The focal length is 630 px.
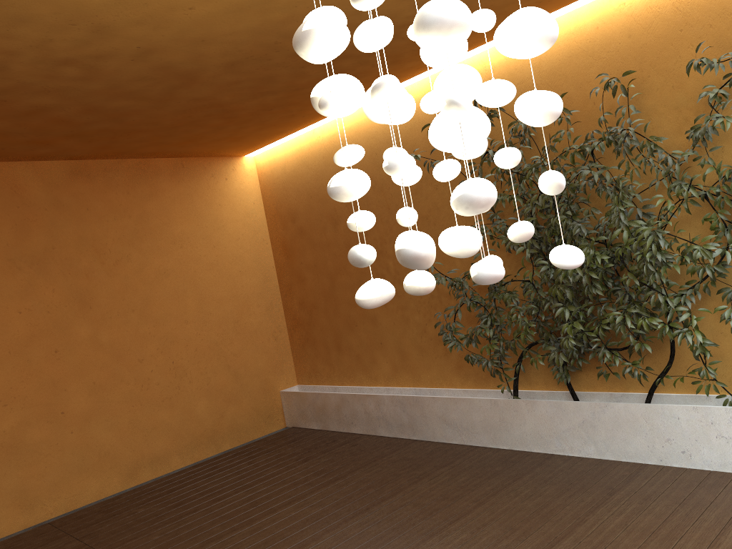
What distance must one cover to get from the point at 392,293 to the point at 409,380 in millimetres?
4127

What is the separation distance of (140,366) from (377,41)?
16.2ft

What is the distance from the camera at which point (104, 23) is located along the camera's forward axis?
312 cm

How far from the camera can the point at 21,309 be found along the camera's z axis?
17.3 ft

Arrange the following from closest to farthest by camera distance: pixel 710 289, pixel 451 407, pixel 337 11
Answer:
1. pixel 337 11
2. pixel 710 289
3. pixel 451 407

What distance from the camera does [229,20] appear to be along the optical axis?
336 centimetres

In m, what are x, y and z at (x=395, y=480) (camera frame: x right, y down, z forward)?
(0.22, 1.49, 4.61)

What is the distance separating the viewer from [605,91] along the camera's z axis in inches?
163

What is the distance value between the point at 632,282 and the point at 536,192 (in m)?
0.87

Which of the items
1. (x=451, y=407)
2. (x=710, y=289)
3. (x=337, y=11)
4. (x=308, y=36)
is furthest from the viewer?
(x=451, y=407)

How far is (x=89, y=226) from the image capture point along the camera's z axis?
5744 millimetres

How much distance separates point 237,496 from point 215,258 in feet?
8.47

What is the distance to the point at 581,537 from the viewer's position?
326 cm

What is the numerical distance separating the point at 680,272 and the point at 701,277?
44cm

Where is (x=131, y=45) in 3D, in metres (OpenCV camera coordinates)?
(-1.27, -1.24, 3.44)

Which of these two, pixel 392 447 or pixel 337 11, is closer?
pixel 337 11

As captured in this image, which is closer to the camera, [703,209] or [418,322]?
[703,209]

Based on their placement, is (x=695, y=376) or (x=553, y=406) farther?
(x=553, y=406)

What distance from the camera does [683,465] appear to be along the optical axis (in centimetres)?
389

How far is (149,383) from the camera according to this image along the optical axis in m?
5.96

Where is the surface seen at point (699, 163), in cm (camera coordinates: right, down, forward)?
(192, -64, 366)

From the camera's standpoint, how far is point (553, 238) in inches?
168

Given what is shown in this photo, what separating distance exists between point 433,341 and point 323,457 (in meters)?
1.39
